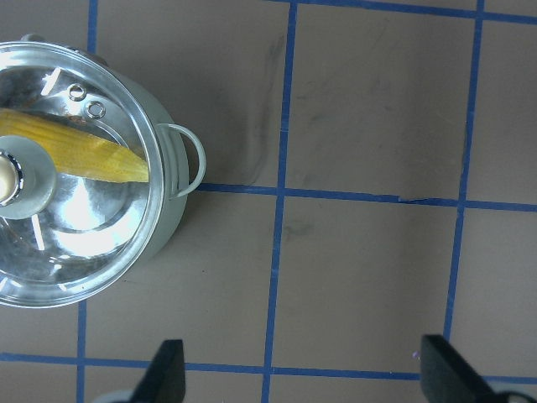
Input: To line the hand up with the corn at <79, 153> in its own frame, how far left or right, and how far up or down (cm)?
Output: Move 20.6 cm to the left and 8.5 cm up.
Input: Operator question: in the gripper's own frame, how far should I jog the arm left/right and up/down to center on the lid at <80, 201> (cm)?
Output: The in-plane displacement from the gripper axis to the lid at <80, 201> amounts to 21.9 cm to the left and 3.3 cm up.
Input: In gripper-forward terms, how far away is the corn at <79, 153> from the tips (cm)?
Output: 24.2 cm ahead.
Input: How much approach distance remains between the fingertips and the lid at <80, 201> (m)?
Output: 0.268 m more.
